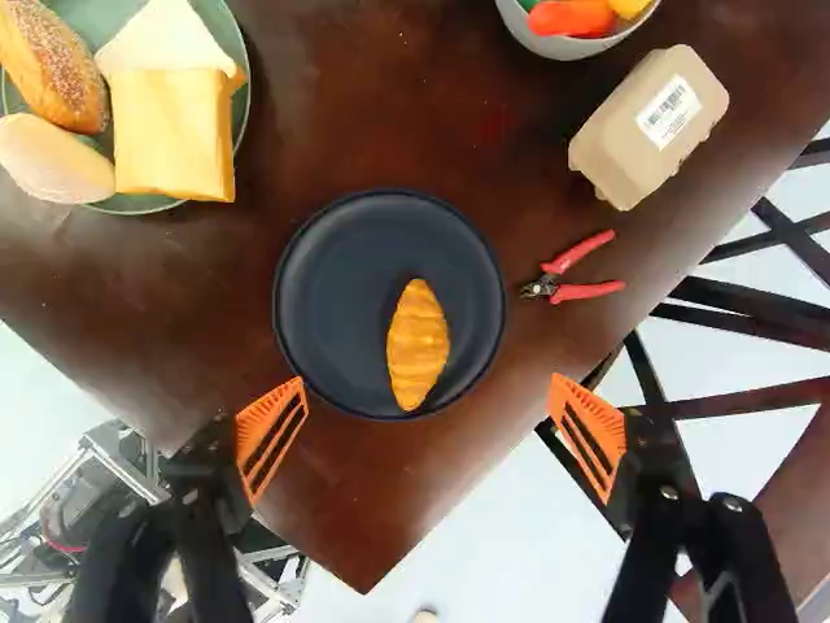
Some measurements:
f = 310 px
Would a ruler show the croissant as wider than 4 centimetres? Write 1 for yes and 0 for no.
1
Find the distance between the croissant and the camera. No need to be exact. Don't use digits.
Thirty-two centimetres.
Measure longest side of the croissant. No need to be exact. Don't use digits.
Fourteen centimetres.
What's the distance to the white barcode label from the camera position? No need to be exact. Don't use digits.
Twenty-eight centimetres.
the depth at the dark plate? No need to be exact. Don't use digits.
Thirty-six centimetres.
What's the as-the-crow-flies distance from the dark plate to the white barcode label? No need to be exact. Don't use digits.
Forty centimetres.
